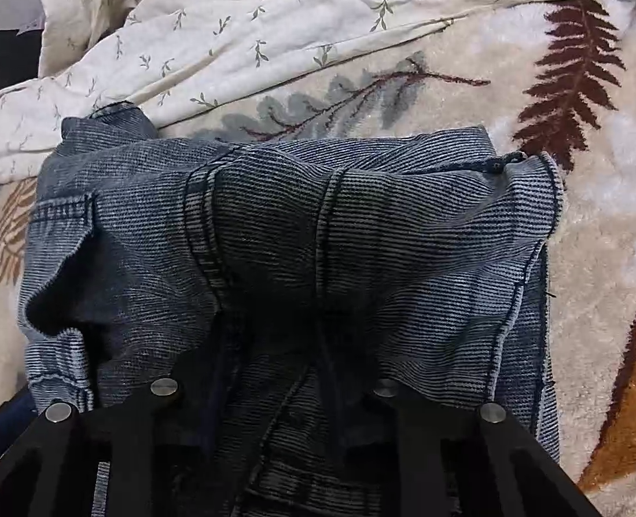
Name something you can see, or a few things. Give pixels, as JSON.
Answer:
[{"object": "bed", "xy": [627, 202]}]

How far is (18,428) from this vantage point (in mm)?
107

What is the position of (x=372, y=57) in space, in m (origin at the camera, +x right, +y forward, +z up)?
(0.032, 0.166, 0.105)

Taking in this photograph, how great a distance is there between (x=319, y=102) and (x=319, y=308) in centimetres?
11.7

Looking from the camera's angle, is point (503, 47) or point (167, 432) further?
point (503, 47)

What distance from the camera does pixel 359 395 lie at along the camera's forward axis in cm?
7.7

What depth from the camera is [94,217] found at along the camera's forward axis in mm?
96

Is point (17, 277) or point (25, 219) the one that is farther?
point (25, 219)

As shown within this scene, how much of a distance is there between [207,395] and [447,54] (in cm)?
18.3

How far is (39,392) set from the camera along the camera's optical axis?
104 mm

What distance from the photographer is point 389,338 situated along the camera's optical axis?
99mm

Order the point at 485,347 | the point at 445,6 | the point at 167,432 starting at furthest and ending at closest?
the point at 445,6 > the point at 485,347 > the point at 167,432

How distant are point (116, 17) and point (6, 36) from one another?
0.458 meters

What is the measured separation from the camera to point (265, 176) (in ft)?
0.294

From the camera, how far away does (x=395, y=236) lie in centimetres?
8.5

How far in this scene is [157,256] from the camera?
9.6 cm

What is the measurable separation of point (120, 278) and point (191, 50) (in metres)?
0.194

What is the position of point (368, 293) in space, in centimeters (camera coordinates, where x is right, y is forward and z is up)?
(1.4, 9.7, -1.0)
